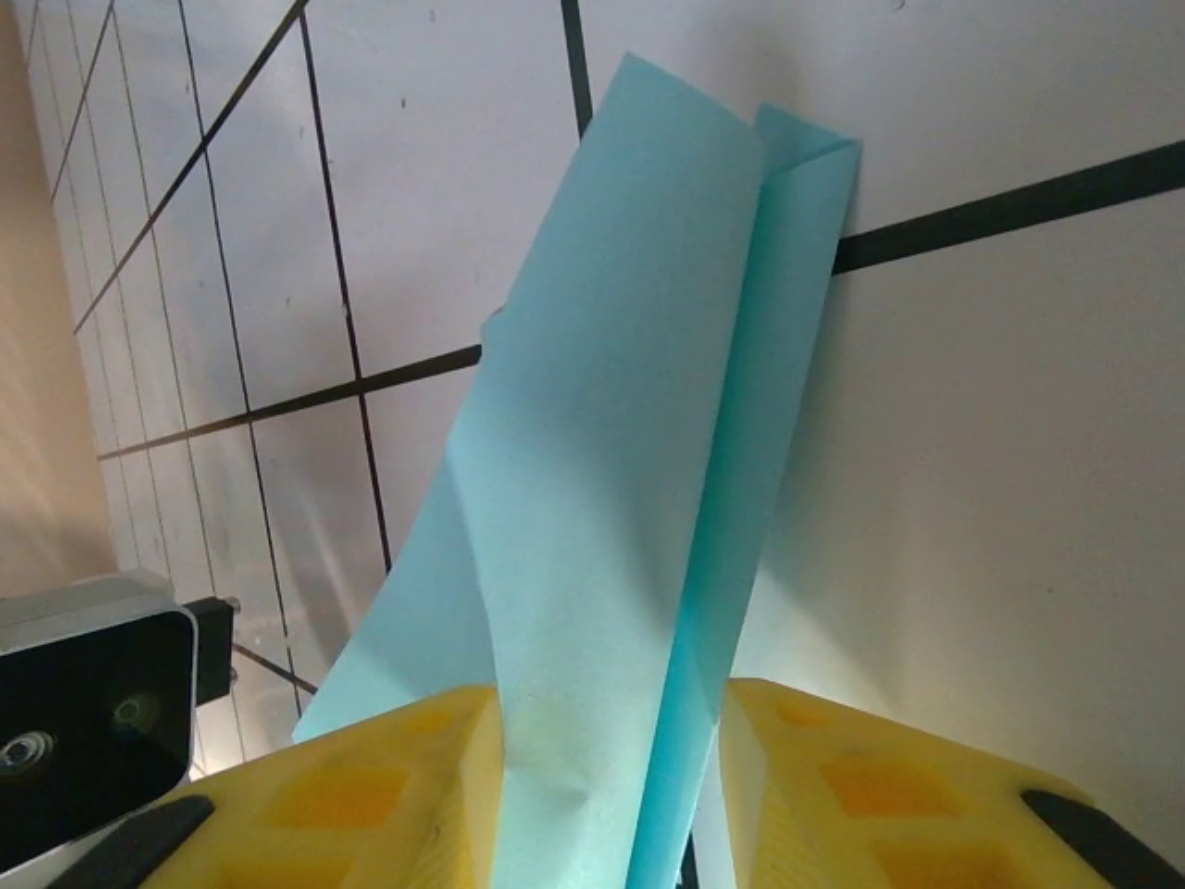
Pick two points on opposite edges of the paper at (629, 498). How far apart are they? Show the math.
Real span ≈ 8.8 cm
Edge pixels: (508, 756), (805, 126)
Span in pixels = sqrt((805 - 508)^2 + (756 - 126)^2) = 696 px
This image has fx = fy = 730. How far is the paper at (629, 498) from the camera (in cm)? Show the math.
Depth = focal length * real span / span in pixels = 730 * 8.8 / 696 = 9.2 cm
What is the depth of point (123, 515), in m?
0.523
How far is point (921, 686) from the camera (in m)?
0.088
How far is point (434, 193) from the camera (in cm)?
15.3
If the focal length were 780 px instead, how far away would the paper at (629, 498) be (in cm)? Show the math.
Depth = focal length * real span / span in pixels = 780 * 8.8 / 696 = 9.9 cm
